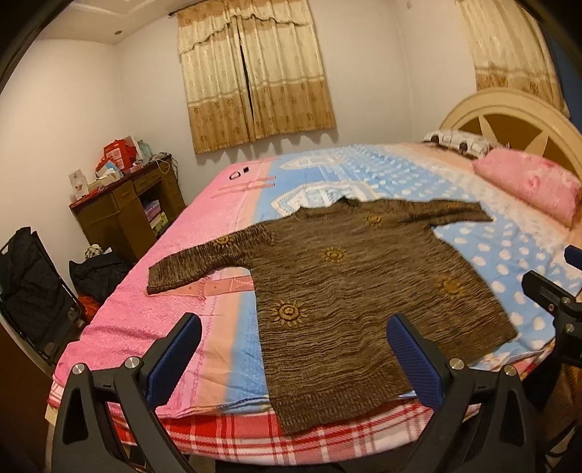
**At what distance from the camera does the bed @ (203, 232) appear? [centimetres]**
60.2cm

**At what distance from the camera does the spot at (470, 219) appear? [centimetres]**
45.0cm

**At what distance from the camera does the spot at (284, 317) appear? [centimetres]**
32.3cm

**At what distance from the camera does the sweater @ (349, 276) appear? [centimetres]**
37.1cm

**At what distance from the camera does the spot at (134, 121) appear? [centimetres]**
184.7cm

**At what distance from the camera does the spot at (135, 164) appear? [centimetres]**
177.2cm

